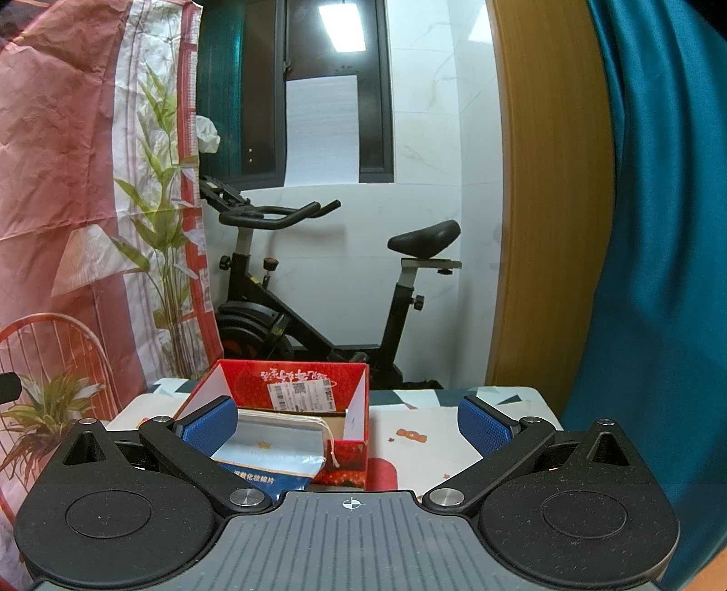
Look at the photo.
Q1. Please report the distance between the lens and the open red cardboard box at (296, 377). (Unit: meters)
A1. ~0.671 meters

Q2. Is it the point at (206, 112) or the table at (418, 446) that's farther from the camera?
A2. the point at (206, 112)

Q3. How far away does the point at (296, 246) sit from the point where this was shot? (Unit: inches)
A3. ~56.3 inches

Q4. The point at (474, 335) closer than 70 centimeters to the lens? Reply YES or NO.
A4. NO

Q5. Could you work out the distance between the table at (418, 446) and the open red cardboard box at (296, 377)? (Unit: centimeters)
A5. ~27.7 centimeters

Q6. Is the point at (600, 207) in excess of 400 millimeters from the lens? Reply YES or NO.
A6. YES

